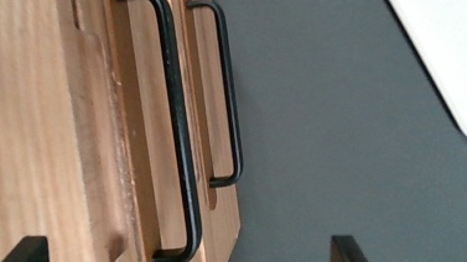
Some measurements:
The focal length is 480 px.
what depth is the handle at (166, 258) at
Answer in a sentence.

The distance between the lens and the handle at (166, 258) is 11.2 in.

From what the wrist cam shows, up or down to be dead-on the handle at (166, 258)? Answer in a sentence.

In the camera picture, the vertical way to aim at the handle at (166, 258) is down.

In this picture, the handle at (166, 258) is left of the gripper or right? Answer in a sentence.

To reach the handle at (166, 258), the hand has to go left.

